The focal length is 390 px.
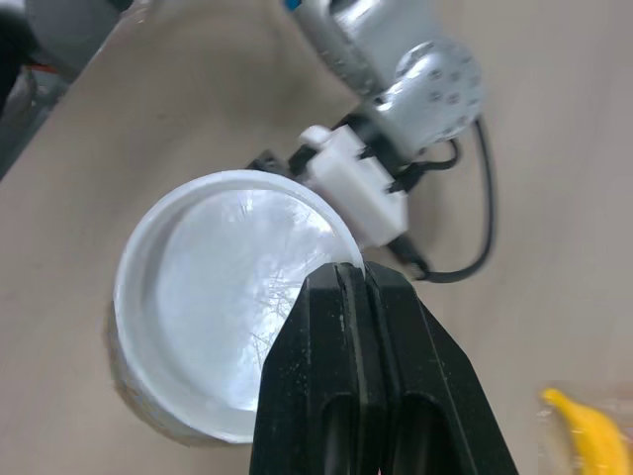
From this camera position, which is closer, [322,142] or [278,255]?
[278,255]

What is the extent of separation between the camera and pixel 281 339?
6.6 centimetres

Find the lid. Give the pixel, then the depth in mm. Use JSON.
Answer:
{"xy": [213, 298], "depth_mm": 107}

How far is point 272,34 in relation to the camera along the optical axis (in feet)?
0.858

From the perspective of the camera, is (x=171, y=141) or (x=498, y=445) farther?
(x=171, y=141)

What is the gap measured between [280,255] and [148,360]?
44 millimetres

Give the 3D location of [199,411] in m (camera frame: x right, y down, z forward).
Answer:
(-0.031, 0.045, 0.099)

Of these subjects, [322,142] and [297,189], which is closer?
[297,189]

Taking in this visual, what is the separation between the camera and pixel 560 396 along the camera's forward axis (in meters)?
0.309

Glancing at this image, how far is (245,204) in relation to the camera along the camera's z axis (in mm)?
106

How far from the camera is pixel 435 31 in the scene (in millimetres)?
197

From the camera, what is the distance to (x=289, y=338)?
0.217 ft

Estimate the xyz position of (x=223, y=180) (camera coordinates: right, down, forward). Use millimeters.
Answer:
(-25, -15, 103)

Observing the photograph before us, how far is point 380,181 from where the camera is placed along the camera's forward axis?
183 mm

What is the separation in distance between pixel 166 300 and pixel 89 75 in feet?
0.635

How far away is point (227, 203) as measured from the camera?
106 millimetres

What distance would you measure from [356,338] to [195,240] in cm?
6.0

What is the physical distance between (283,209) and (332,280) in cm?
3.1
